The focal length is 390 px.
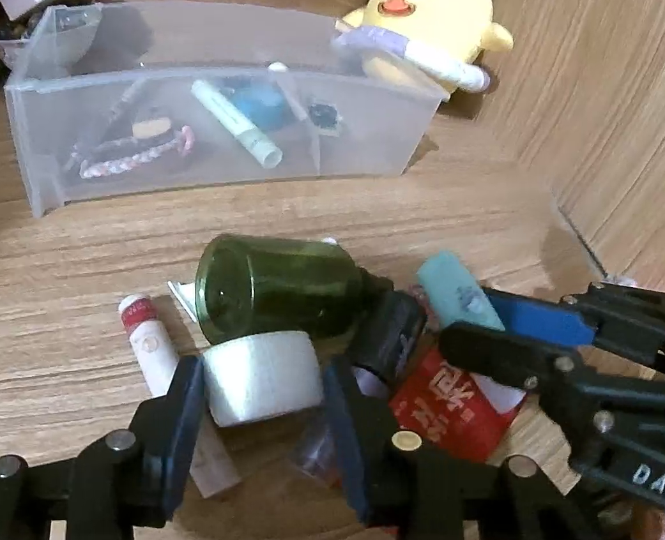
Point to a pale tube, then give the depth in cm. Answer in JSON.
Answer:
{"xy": [240, 124], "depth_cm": 19.2}

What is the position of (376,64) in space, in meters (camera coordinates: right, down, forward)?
(0.042, -0.168, 0.293)

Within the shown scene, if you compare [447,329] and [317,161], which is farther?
[317,161]

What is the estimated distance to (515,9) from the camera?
0.343 m

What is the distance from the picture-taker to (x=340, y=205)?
246 mm

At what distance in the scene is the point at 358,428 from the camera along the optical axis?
8.4 cm

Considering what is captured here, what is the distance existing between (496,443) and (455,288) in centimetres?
7.5

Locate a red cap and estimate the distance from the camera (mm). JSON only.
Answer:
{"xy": [138, 313], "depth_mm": 136}

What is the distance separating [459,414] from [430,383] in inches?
0.78

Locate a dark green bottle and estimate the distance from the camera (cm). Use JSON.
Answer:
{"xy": [285, 290], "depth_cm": 13.1}

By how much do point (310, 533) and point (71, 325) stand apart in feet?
0.416

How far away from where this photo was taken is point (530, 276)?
0.879 feet

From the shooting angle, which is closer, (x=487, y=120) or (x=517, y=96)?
(x=517, y=96)

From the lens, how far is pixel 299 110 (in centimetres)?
20.3

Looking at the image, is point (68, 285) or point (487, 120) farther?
point (487, 120)

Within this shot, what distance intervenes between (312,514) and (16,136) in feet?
0.659

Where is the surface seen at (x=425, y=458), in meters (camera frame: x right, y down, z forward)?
(0.020, 0.038, 0.073)

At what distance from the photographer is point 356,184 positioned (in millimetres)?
266

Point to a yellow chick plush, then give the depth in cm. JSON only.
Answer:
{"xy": [432, 22], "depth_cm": 32.3}

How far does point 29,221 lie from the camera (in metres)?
0.160

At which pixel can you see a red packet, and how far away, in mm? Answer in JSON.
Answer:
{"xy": [444, 411], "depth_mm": 159}

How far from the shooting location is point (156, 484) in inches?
2.46

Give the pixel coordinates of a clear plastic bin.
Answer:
[361, 137]
